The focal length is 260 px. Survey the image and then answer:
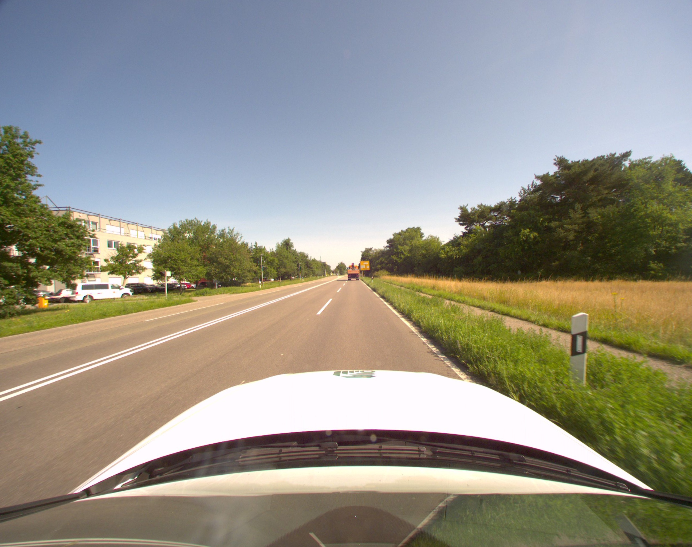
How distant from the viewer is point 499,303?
1066cm

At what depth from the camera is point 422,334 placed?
21.1 ft

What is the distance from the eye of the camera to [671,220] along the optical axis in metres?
24.9

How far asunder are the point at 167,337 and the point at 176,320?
127 inches

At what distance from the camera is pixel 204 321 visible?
8.62 meters

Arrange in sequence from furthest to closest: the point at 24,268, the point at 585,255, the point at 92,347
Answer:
the point at 585,255 > the point at 24,268 > the point at 92,347

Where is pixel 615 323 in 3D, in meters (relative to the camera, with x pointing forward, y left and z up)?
(6.33, -6.48, -1.25)

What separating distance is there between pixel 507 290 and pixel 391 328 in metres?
7.66

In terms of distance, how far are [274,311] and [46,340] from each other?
20.7 feet

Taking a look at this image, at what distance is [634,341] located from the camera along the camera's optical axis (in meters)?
5.16

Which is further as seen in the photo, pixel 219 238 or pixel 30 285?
pixel 219 238

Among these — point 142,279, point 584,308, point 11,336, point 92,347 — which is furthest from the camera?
point 142,279

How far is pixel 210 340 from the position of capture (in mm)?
5998

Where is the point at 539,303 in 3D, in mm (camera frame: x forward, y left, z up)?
(9562, -6980, -1163)

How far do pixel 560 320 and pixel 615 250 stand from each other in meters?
33.5

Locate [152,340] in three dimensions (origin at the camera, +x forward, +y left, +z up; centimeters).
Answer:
(628, 481, -163)

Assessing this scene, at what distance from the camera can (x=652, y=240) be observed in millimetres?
25288

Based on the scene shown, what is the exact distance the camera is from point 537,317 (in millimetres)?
8009

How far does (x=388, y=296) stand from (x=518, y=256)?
33.6m

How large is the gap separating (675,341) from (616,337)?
0.89 m

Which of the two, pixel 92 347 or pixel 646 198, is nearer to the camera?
pixel 92 347

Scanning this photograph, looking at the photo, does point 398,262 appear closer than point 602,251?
No

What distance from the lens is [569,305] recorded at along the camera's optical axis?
811cm
